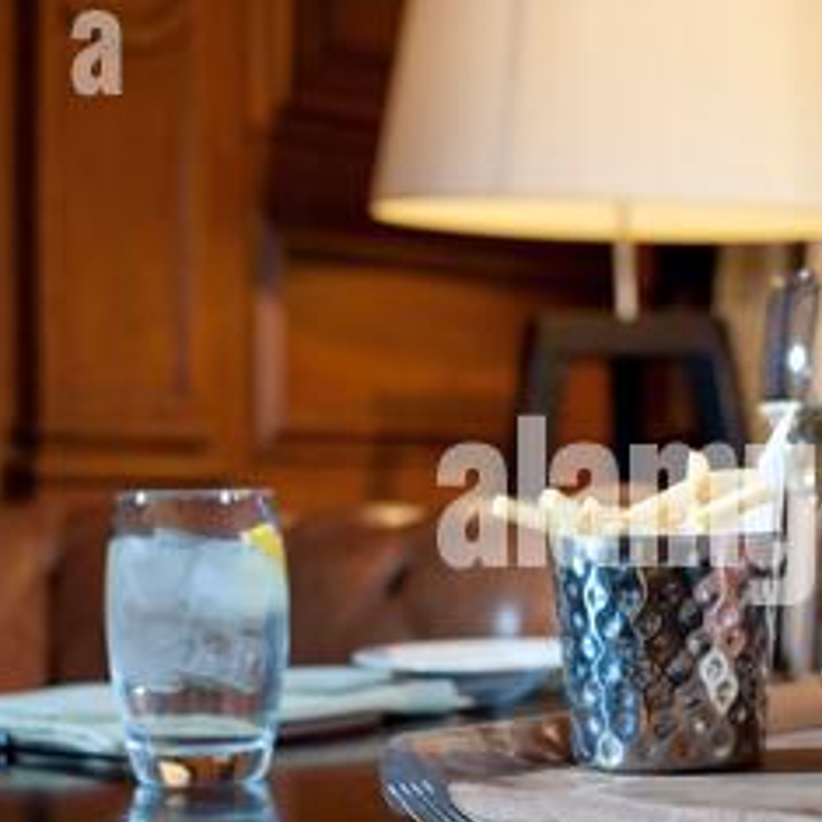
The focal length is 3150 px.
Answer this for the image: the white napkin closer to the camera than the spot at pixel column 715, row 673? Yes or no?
No.
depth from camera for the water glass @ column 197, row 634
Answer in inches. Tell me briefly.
Depth: 47.0 in.
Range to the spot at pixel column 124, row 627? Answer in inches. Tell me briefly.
I'd estimate 47.0 in.
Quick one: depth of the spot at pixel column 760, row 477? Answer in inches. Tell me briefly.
I'd say 43.3 in.
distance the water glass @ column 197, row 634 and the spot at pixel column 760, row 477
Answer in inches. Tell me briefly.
I'd say 9.3 in.
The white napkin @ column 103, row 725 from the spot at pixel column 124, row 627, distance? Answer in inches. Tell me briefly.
Somewhere around 5.3 in.
